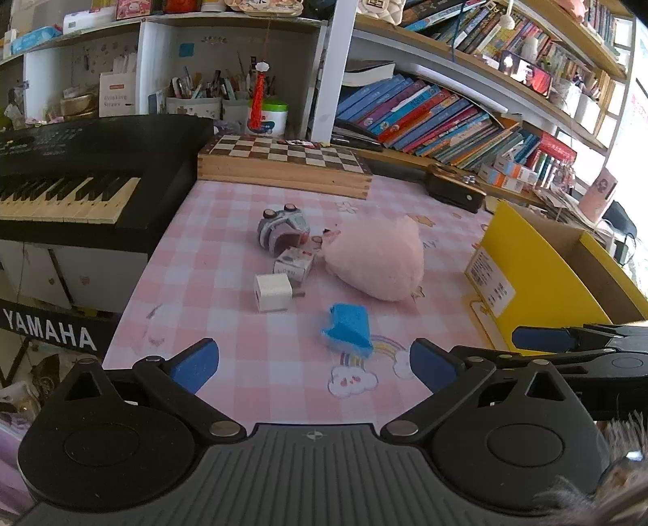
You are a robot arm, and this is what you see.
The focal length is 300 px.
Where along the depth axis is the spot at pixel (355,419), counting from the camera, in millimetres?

around 202mm

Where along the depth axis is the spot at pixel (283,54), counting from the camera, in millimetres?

around 659mm

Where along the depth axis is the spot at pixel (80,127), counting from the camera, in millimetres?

around 452mm

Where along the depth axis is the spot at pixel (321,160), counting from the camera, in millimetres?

around 477mm

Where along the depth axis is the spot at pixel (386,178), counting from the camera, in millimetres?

around 615mm

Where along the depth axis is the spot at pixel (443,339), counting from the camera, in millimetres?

around 279mm

